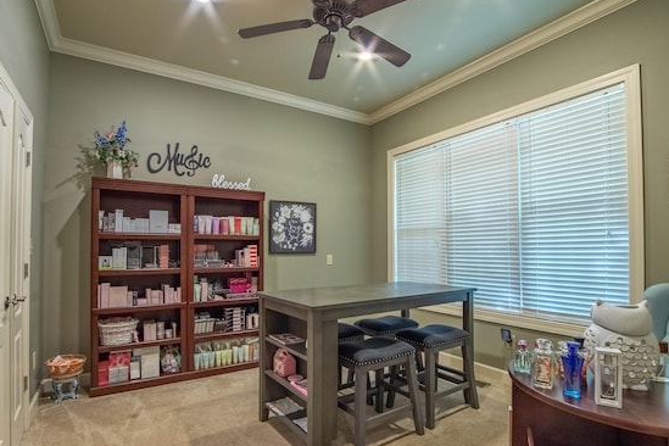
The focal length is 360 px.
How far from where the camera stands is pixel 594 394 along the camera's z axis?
50.4 inches

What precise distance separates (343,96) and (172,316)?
3.17 meters

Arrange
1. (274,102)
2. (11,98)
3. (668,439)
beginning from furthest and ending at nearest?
(274,102), (11,98), (668,439)

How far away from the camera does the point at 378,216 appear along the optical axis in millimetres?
5061

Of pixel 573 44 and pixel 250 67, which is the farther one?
pixel 250 67

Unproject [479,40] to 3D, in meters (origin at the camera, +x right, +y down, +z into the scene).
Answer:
(1.29, -1.62, 3.34)

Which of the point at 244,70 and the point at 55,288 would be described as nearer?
the point at 55,288

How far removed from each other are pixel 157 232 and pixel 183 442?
6.19 feet

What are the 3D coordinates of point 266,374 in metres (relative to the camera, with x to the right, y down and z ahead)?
(-0.50, 1.11, 2.61)

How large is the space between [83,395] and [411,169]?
13.4ft

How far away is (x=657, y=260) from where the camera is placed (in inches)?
98.4

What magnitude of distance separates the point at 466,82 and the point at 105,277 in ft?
13.3

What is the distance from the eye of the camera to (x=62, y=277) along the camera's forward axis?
3.17 meters

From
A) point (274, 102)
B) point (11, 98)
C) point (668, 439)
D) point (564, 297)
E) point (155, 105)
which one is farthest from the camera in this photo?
point (274, 102)

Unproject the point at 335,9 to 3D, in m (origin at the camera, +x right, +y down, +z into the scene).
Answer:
(0.01, -1.34, 2.34)

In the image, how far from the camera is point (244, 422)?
8.43 feet

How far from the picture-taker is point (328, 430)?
220 cm

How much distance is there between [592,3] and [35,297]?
4.91 meters

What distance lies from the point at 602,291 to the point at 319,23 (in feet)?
9.28

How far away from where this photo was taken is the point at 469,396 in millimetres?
2886

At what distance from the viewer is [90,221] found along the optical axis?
3257 millimetres

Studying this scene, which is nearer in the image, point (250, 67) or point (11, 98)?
point (11, 98)

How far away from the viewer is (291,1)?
2798mm
